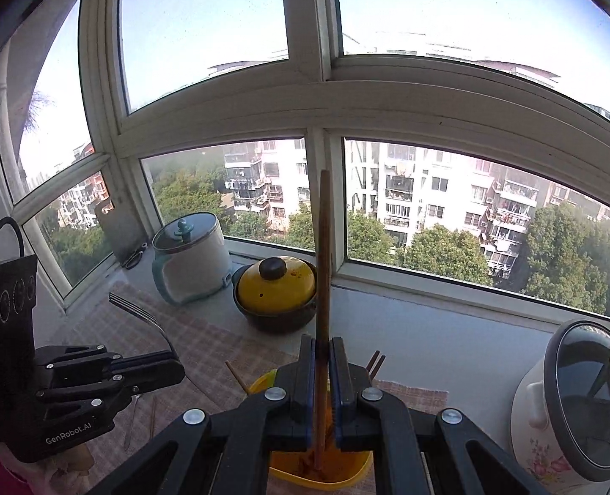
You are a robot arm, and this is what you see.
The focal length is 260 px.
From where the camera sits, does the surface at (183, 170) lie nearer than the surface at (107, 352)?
No.

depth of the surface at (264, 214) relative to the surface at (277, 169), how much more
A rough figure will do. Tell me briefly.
Just about 91 millimeters.

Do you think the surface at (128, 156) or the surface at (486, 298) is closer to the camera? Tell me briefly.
The surface at (486, 298), by the look of it.

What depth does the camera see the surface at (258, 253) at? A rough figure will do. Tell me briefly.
Its depth is about 678 millimeters.

